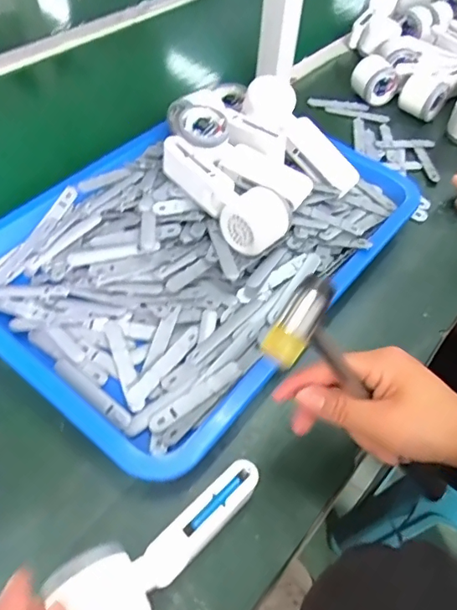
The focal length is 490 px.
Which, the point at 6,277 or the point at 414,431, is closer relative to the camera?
the point at 414,431

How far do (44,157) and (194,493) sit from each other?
210.7cm

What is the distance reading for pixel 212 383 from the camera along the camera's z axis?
0.435 m

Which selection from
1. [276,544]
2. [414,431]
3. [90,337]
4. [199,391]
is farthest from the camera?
[90,337]

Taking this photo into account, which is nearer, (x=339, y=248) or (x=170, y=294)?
(x=170, y=294)

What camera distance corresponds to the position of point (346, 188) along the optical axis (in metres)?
0.572

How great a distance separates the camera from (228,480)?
0.368 m

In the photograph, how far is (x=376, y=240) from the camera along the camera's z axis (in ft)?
1.723

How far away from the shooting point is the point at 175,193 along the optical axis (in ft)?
1.780

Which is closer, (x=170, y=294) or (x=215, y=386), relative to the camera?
(x=215, y=386)

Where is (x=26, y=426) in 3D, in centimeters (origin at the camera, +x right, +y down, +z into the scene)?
(-17.5, 10.5, 42.0)

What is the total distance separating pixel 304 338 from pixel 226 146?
1.104ft

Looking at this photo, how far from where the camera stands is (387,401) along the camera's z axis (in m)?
0.334

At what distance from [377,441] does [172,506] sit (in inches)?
6.69

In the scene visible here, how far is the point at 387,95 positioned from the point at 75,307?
0.596 m

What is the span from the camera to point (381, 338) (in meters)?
0.605

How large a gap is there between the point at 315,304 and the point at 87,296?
27.2cm

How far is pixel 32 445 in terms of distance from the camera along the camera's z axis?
415mm

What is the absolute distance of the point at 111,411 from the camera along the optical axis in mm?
420

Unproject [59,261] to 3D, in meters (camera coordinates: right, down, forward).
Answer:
(-0.179, -0.046, 0.513)

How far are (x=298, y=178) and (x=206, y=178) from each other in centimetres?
10.9

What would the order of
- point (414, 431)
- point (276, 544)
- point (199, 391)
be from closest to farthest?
point (414, 431)
point (276, 544)
point (199, 391)

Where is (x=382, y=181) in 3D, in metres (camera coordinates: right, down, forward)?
(0.193, -0.154, 0.608)
